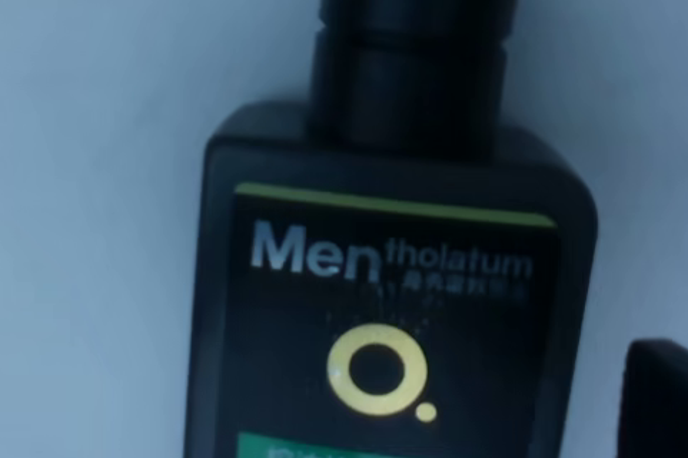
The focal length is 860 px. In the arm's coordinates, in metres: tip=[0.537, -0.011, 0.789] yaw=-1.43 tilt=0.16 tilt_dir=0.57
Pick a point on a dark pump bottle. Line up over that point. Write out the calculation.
Dark pump bottle: pixel (395, 254)
Spot straight below the gripper: (298, 309)
Offset right in the picture ≈ 0.017 m
Offset up in the picture ≈ 0.010 m
Picture right, in the arm's axes = (cos(yaw), sin(yaw)) = (cos(-1.43), sin(-1.43)) = (0.140, -0.990)
Picture up, in the arm's axes = (-sin(yaw), cos(yaw)) = (0.990, 0.140)
Move = offset right × picture right + offset up × picture up = 0.017 × (0.140, -0.990) + 0.010 × (0.990, 0.140) = (0.012, -0.015) m
Goal = tip + move = (0.537, -0.011) + (0.012, -0.015) = (0.549, -0.026) m
Length of the move = √(0.012² + (-0.015)²) = 0.019 m
Lined up already (within 0.02 m)? 0.019 < 0.02, so yes
